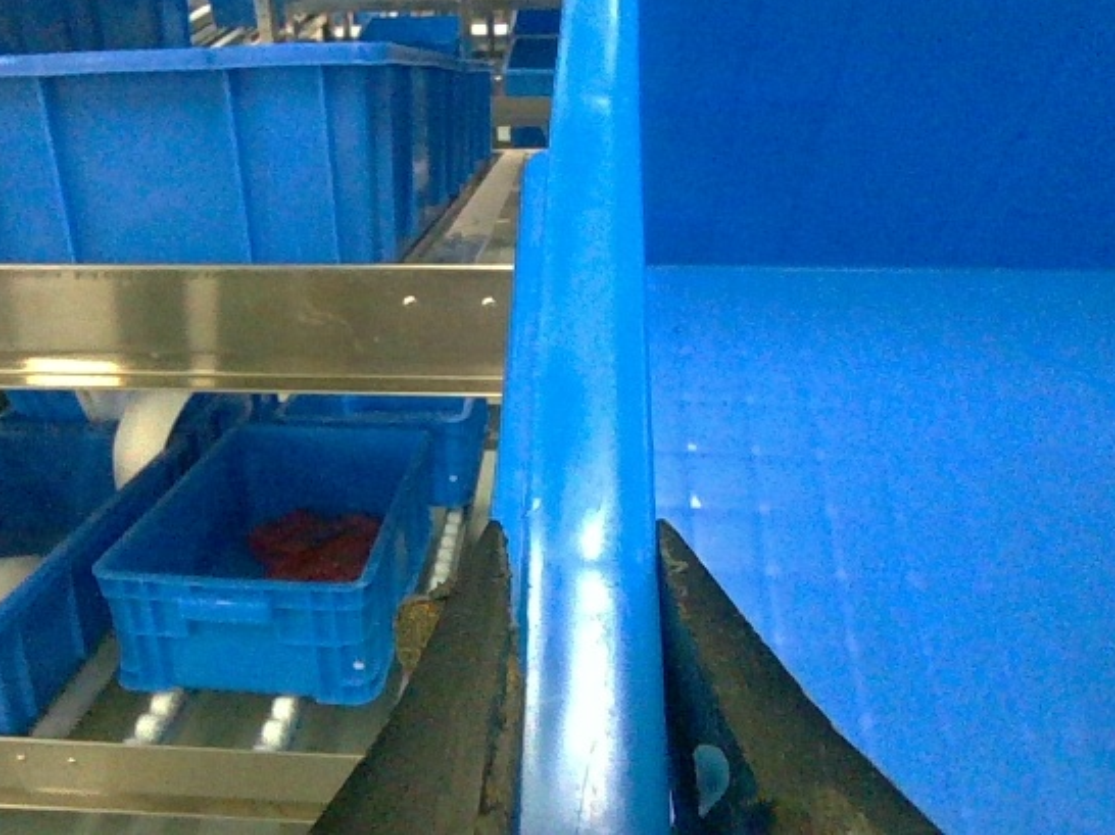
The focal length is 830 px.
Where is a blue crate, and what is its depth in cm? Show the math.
Position in the image: (201, 619)
Edge pixels: (103, 558), (421, 568)
Span in the image = sqrt((421 - 103)^2 + (568 - 558)^2) = 318 px
Physical span: about 37.2 cm
Distance = focal length * physical span / span in the image = 830 * 37.2 / 318 = 97.1 cm
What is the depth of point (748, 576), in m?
0.26
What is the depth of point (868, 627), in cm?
24.4
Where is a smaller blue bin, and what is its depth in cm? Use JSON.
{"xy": [454, 421], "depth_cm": 122.9}
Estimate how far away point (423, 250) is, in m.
0.66
